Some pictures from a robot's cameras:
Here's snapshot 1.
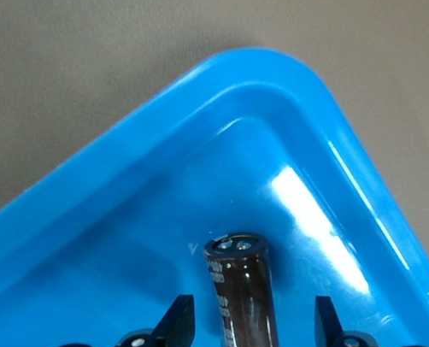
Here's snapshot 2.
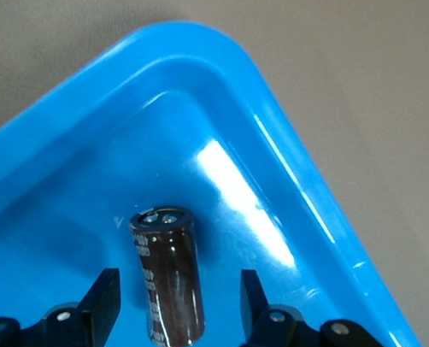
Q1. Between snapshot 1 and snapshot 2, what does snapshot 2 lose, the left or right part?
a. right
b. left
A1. b

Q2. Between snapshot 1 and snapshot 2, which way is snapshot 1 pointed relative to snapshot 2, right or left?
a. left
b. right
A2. a

